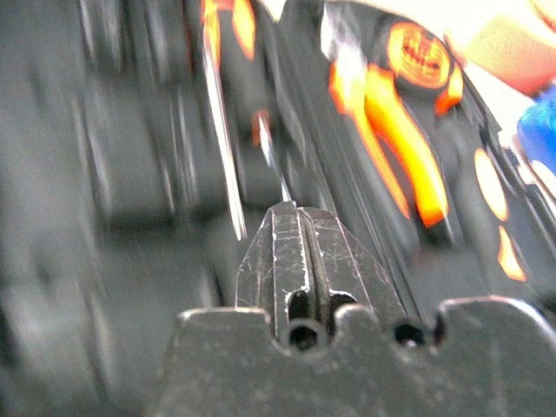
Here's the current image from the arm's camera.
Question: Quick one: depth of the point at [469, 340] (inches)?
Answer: approx. 2.5 inches

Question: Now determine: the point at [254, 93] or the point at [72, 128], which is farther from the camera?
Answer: the point at [254, 93]

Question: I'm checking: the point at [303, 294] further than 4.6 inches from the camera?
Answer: no

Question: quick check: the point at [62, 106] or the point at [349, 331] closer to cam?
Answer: the point at [349, 331]

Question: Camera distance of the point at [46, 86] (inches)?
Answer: approx. 6.1 inches

